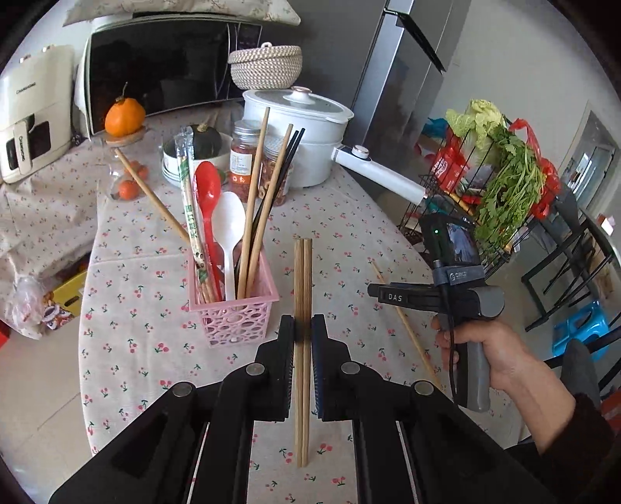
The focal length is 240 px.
camera to the surface at x=200, y=125 distance pls
Answer in a sentence.
The surface at x=200, y=125 appears at a camera distance of 37.9 centimeters.
So how far away from us is the surface at x=352, y=206 in this picture? Answer in a sentence.
In this image, the depth of the surface at x=352, y=206 is roughly 51.1 centimeters.
Can you see whether the surface at x=266, y=123 or the surface at x=422, y=77 is farther from the camera? Answer in a sentence.
Of the surface at x=266, y=123 and the surface at x=422, y=77, the one with the larger depth is the surface at x=422, y=77.
The surface at x=422, y=77 and the surface at x=352, y=206: distance? Answer in a sentence.
Measured in 3D, the distance from the surface at x=422, y=77 to the surface at x=352, y=206 is 73.8 centimeters.
How much extra distance from the camera does the surface at x=333, y=99 have compared with the surface at x=404, y=255? Answer in a sentence.
Measured from the camera, the surface at x=333, y=99 sits behind the surface at x=404, y=255 by 16.2 centimeters.
